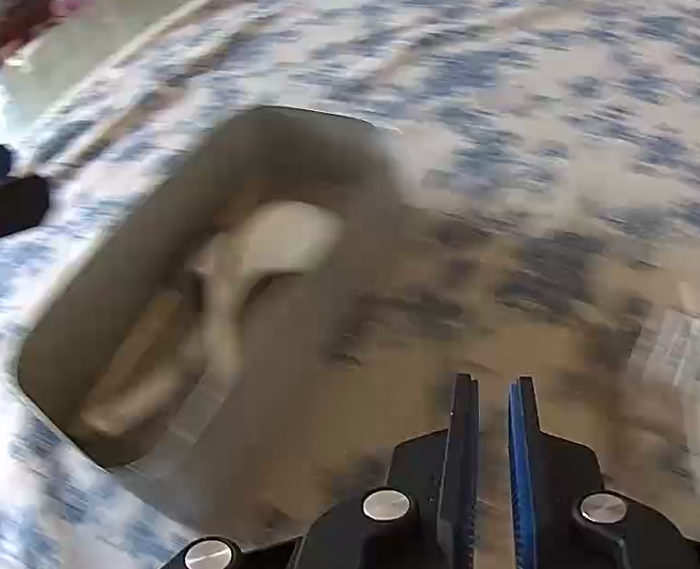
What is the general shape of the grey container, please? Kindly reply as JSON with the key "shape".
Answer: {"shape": "rounded rectangle"}
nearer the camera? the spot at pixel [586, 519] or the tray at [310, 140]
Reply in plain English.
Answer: Depth-wise, of the spot at pixel [586, 519] and the tray at [310, 140], the nearer is the spot at pixel [586, 519].
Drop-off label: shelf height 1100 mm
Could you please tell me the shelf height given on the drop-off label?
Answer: 1100 mm
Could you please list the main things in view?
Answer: Grey bin with items inside, patterned cloth, black gripper jaws
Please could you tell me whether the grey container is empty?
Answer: No, it isn't empty.
